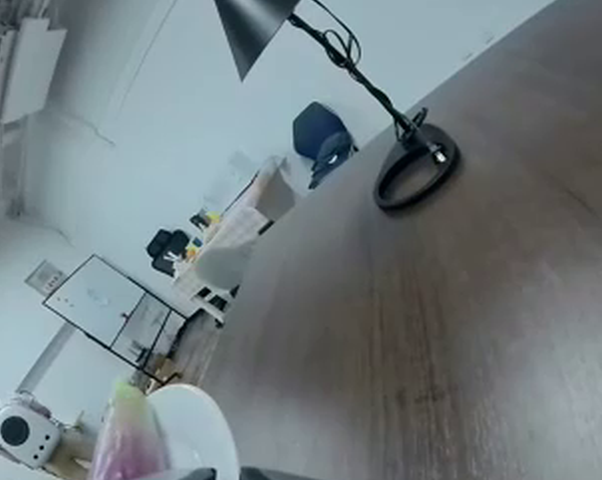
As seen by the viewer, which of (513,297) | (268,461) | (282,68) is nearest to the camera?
(513,297)

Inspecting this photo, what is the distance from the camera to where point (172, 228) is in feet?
10.50

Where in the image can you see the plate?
[194, 425]

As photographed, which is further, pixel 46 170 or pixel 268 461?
pixel 46 170

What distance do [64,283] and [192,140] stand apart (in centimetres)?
219.3

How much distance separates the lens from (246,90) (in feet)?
7.98

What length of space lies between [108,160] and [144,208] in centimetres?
64.7

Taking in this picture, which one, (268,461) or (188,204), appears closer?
(268,461)

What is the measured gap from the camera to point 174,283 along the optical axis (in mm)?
2186

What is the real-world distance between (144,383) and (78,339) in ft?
3.42

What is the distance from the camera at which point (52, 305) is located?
8.288ft

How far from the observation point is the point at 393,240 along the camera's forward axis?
409 millimetres

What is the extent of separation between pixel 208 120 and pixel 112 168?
4.099ft

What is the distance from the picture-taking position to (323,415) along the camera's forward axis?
10.53 inches

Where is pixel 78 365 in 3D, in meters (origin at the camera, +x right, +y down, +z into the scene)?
(-2.678, 1.407, 2.791)

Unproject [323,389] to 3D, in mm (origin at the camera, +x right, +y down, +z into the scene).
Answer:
(29, 154, 295)

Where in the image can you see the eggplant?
(122, 435)

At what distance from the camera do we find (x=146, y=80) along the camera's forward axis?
2.45m

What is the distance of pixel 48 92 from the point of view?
2501mm
